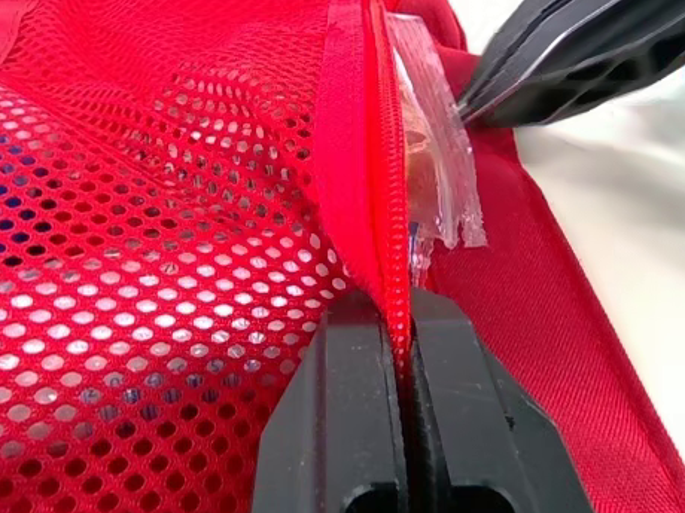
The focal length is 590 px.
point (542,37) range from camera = 0.13 m.
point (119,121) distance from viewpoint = 0.13 m.
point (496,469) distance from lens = 0.06 m.
